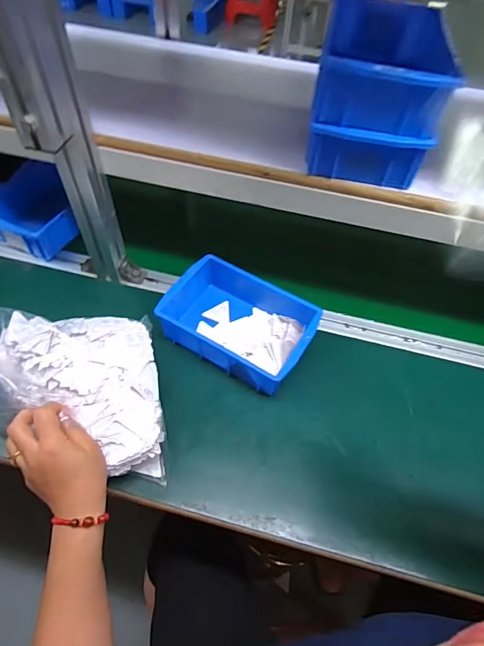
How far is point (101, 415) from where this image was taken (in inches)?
18.77

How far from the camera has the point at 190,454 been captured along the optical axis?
512 mm

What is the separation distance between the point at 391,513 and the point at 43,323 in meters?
0.488

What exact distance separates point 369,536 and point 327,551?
0.180ft

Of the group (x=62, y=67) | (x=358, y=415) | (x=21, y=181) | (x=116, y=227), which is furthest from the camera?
(x=21, y=181)

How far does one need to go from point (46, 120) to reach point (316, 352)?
0.444 metres

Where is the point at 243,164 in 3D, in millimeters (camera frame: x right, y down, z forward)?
(1, -194, 508)

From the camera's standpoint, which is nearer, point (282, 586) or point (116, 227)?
point (116, 227)

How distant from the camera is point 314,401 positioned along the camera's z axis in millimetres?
571

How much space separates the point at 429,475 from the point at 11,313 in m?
0.568

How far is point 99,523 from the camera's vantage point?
0.414 metres

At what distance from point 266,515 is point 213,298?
324mm

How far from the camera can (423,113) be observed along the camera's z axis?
40.8 cm

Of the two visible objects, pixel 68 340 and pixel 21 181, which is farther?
pixel 21 181

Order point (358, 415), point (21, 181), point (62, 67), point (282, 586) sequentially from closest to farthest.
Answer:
point (62, 67) < point (358, 415) < point (21, 181) < point (282, 586)

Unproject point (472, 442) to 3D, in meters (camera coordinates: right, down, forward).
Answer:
(0.294, 0.152, 0.530)

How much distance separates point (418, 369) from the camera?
0.597m

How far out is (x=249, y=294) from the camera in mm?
640

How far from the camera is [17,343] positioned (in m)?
0.511

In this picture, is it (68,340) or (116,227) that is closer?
(68,340)

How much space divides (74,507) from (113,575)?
39.8cm

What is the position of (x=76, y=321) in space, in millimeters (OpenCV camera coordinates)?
(-218, -2, 542)

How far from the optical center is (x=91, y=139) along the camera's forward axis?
1.658ft
